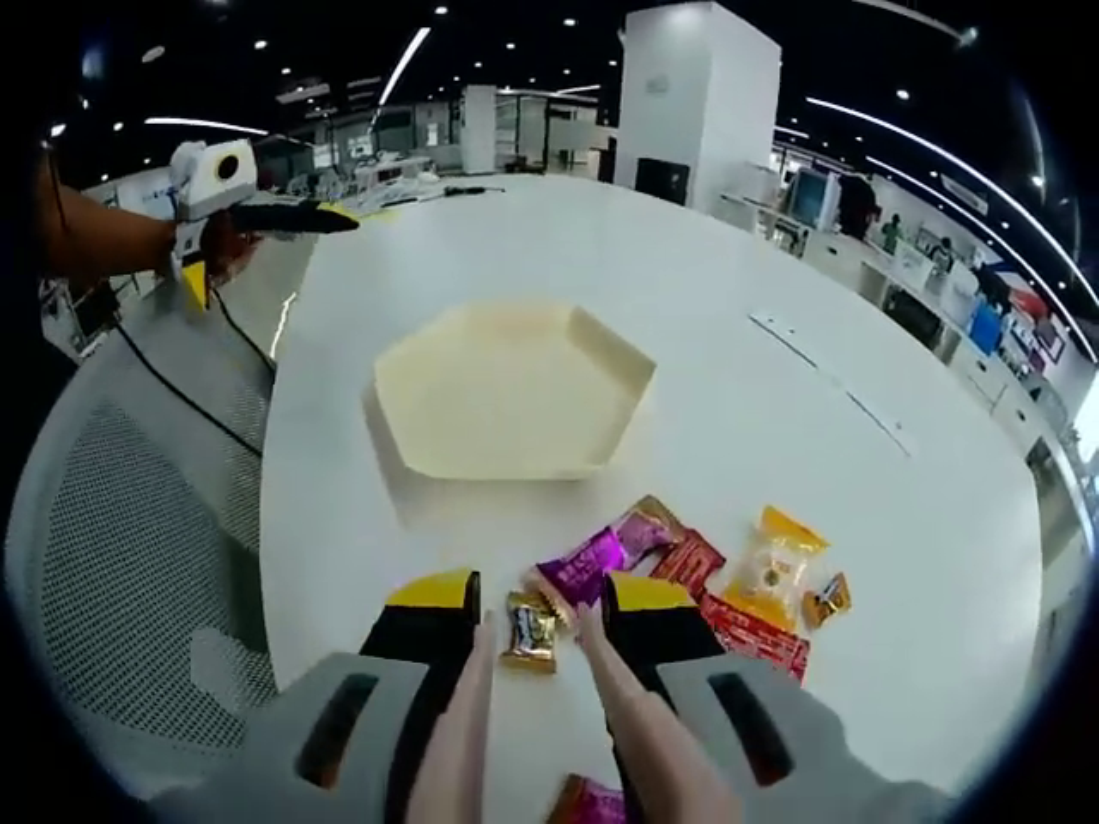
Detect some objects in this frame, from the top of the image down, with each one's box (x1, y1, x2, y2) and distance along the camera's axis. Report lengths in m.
- black monitor: [635, 158, 690, 206]; 2.232 m
- beige hexagonal tray: [374, 302, 656, 481]; 0.286 m
- yellow snack packet: [721, 506, 829, 632]; 0.157 m
- purple candy: [536, 527, 627, 609]; 0.172 m
- red snack packet: [651, 529, 726, 601]; 0.176 m
- red snack packet: [699, 592, 811, 683]; 0.142 m
- gold candy wrapper: [500, 592, 556, 673]; 0.160 m

